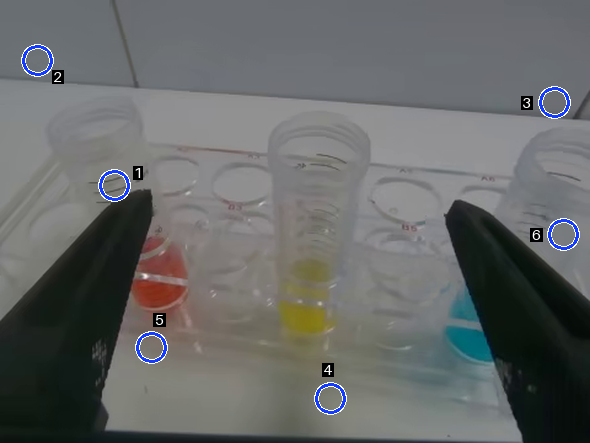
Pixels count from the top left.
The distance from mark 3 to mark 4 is 310 mm.
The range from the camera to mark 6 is 122 mm.
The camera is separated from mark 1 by 131 mm.
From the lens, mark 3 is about 344 mm away.
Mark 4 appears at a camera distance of 187 mm.
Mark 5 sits 200 mm from the camera.
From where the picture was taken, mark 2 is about 375 mm away.
